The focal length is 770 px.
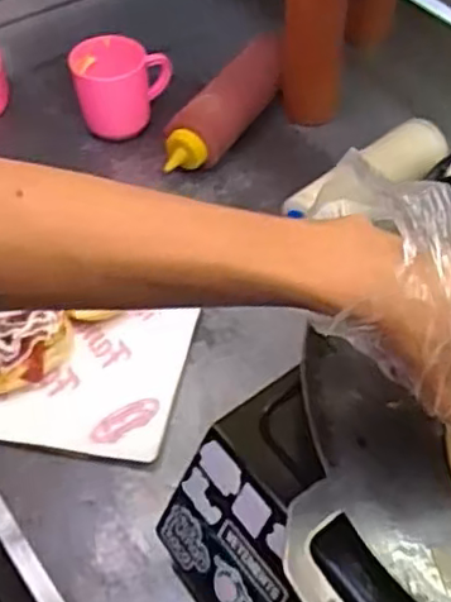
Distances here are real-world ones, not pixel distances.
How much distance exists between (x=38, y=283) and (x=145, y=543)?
0.896 ft

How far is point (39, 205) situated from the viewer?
0.32 m

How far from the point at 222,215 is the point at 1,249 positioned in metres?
0.09

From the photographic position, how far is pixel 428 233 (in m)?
0.32

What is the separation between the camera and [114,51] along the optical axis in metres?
0.78

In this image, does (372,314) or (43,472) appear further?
(43,472)

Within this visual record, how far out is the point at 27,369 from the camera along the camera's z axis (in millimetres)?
600

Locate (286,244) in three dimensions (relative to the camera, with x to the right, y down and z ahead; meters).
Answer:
(0.026, -0.025, 0.332)

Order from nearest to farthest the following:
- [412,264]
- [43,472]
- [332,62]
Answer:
[412,264] → [43,472] → [332,62]

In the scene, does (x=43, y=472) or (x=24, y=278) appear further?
(x=43, y=472)

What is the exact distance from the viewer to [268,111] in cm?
80.8

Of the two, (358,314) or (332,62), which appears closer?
(358,314)

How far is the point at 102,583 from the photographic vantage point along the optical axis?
1.753 feet

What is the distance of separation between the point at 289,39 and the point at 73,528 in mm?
488

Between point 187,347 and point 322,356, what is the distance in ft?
0.67

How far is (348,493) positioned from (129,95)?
50.5 cm

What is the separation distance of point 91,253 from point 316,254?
0.310 feet

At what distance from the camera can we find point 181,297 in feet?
1.12

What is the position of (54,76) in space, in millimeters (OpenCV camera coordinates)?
(-194, -257, 880)

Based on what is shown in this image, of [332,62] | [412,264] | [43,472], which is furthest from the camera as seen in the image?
[332,62]

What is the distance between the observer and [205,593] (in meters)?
0.49

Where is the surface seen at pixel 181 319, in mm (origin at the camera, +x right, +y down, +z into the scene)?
(-36, 14, 643)

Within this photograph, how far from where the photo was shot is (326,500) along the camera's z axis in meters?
0.39
